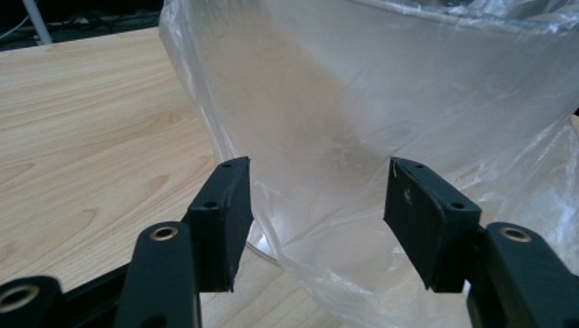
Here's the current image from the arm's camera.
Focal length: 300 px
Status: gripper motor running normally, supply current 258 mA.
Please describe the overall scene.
Two black gripper fingers extend from the lower part of the view toward a large item covered in translucent plastic. The item rests on a surface with a light wood-grain finish. A dark area is visible in the upper left corner.
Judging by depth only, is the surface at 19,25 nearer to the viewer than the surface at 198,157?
no
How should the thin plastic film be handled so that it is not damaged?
It should be grasped gently and moved slowly, as thin plastic film can tear or snag easily.
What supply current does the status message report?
258 mA.
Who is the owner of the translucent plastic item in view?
The photo does not show who owns it, so I cannot tell.
